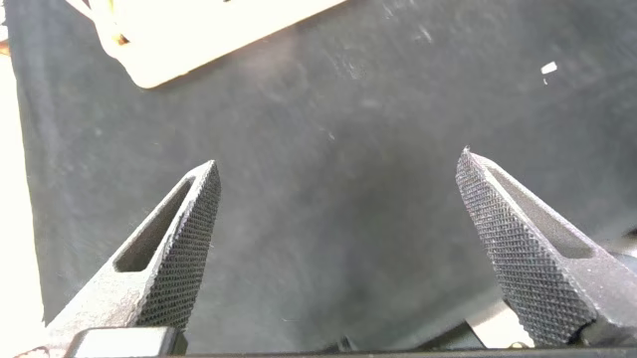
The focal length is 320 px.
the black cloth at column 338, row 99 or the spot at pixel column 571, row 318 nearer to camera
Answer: The spot at pixel column 571, row 318
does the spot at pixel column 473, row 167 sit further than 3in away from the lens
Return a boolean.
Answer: True
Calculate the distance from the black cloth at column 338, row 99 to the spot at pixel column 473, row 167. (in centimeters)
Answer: 33.3cm
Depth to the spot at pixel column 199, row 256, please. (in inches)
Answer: 4.1in
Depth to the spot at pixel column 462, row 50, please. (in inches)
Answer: 17.4in
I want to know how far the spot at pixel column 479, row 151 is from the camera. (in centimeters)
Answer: 38.3cm
